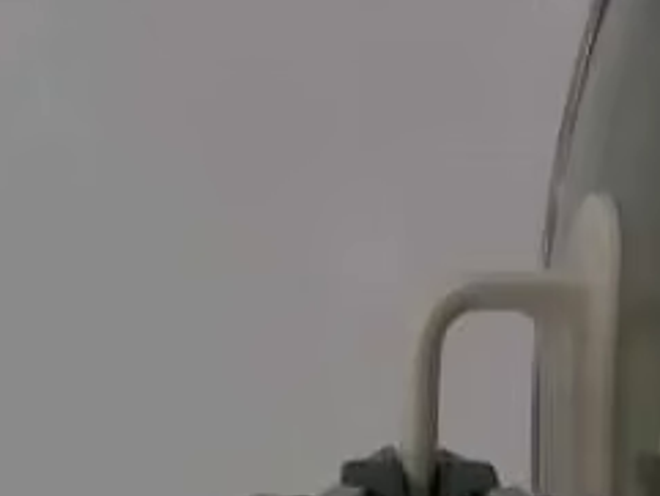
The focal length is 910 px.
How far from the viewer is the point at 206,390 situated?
0.475 m

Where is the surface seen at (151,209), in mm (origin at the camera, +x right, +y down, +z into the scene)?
(-94, -20, 485)

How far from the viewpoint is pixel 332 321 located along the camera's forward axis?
48.3cm

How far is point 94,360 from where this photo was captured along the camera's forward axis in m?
0.475

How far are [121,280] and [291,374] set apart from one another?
0.334ft

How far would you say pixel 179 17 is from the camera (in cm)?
49.7

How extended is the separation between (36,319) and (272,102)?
0.555ft

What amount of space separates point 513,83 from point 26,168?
268mm

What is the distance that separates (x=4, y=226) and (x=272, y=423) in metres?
0.175

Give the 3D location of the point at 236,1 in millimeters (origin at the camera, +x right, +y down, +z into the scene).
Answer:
(-51, -135, 500)

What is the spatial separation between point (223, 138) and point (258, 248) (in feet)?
0.204

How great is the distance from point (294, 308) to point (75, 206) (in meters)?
0.128

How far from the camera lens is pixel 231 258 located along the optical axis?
484 millimetres

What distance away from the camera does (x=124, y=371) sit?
1.557 ft

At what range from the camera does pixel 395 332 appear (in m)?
0.485

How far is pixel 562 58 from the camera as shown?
501mm

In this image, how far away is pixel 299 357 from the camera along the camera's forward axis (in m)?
0.480

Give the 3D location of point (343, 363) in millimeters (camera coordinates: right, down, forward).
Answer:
(8, 61, 481)
